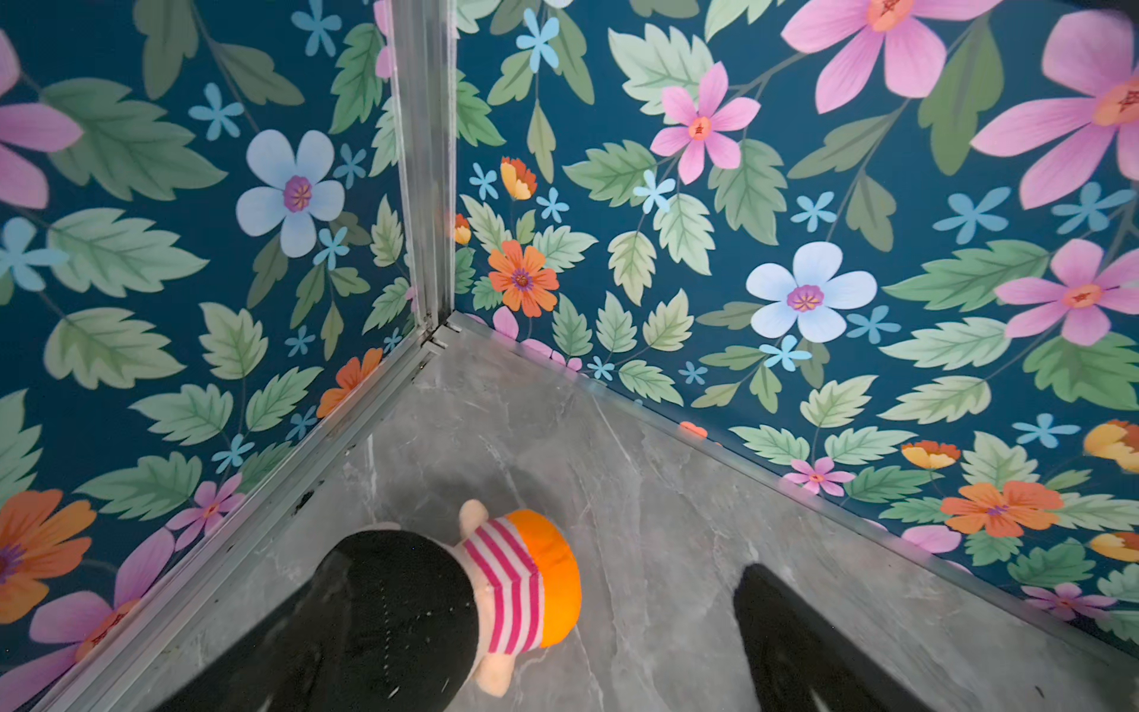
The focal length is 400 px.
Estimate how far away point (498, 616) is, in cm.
25.2
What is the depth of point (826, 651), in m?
0.067
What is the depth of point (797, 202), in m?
0.286
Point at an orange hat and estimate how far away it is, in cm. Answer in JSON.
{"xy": [523, 578], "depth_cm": 26.0}
